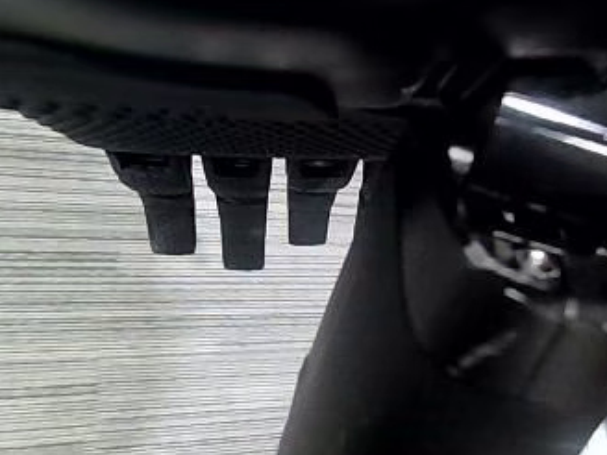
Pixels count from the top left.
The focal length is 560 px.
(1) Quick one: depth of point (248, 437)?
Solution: 58.9 cm
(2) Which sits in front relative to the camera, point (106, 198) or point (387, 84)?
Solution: point (387, 84)
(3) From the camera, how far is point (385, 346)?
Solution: 7.2 cm
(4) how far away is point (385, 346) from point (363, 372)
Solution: 0.6 cm
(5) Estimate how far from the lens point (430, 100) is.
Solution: 6.5 cm
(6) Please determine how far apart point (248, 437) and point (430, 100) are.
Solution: 58.0 cm
